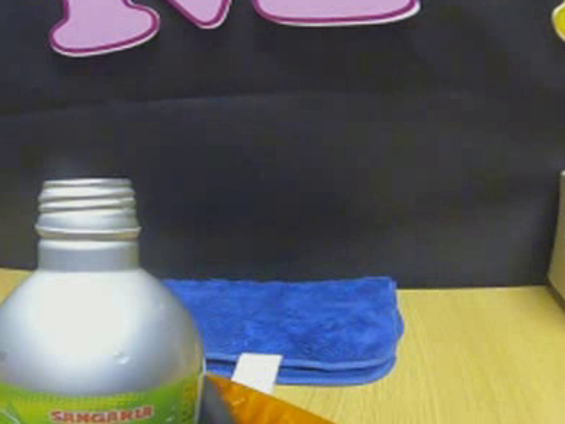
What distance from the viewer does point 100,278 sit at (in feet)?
0.349

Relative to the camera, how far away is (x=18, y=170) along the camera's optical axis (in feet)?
1.474

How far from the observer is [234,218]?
45.7cm

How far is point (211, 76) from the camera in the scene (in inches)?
16.10

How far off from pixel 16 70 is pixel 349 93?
1.121ft

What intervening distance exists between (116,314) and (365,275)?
39.4 centimetres

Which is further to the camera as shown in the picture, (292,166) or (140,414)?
(292,166)

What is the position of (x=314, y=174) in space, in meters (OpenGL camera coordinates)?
(0.032, 0.039, -0.438)

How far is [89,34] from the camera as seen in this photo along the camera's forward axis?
39.2cm

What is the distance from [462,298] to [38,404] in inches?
16.49

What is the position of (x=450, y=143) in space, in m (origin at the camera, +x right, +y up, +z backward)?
(0.168, 0.071, -0.420)

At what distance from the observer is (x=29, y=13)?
38.5 cm

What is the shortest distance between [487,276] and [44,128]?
1.679 ft

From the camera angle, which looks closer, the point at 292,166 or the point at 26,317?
the point at 26,317

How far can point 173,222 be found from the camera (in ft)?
1.518

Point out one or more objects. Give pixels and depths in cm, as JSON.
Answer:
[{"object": "green label", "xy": [90, 407], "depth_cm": 9.3}]

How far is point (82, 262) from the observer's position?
105 mm

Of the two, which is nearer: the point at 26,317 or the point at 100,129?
the point at 26,317
